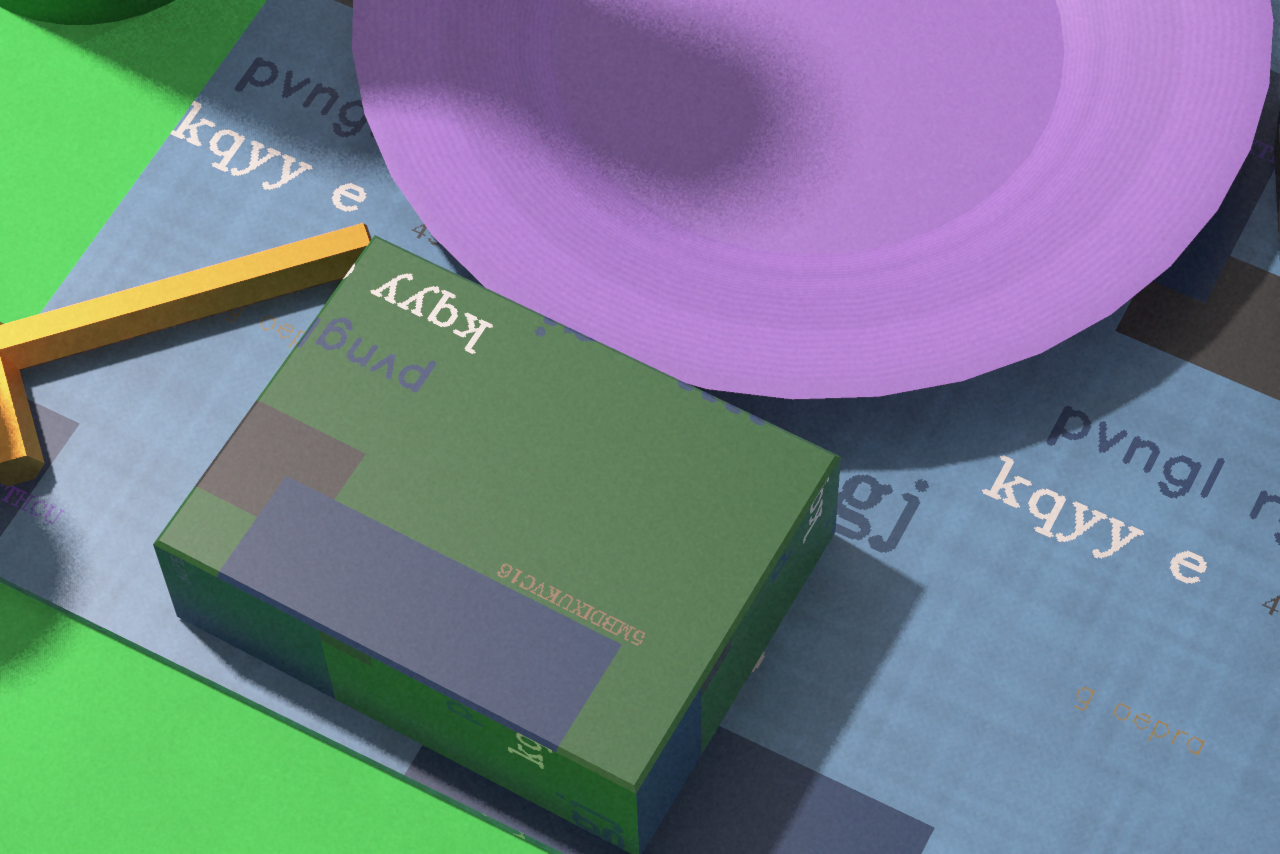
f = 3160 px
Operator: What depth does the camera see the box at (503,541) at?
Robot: roughly 50.5 centimeters
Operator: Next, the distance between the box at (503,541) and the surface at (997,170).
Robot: roughly 12.4 centimeters
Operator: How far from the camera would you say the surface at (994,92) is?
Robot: roughly 57.5 centimeters
